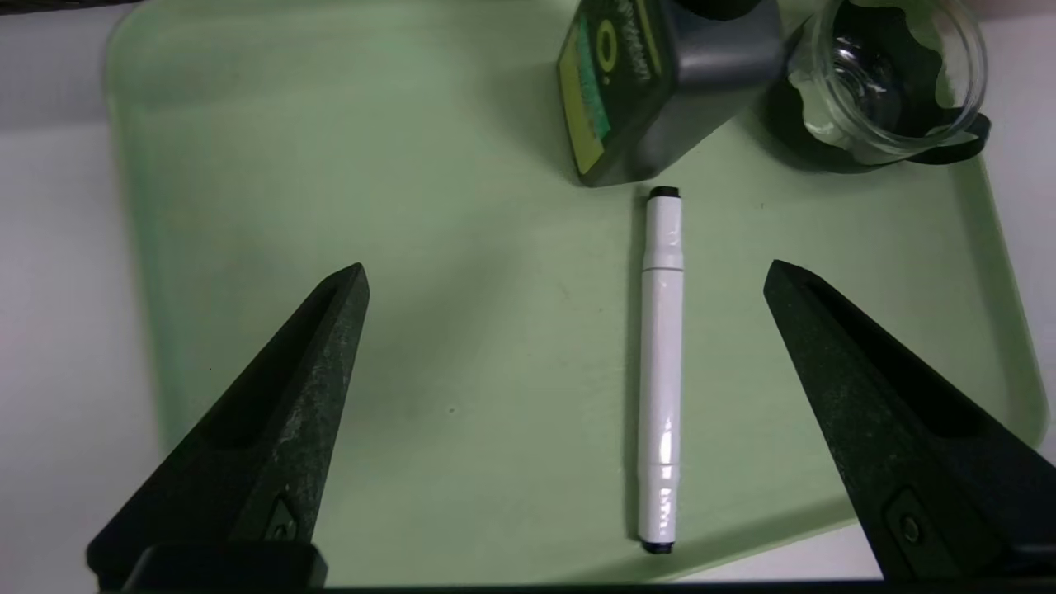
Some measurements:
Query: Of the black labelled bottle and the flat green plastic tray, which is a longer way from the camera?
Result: the flat green plastic tray
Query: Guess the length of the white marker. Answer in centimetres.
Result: 15.0 cm
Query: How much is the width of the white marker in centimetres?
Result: 1.7 cm
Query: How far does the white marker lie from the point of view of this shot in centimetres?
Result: 21.8 cm
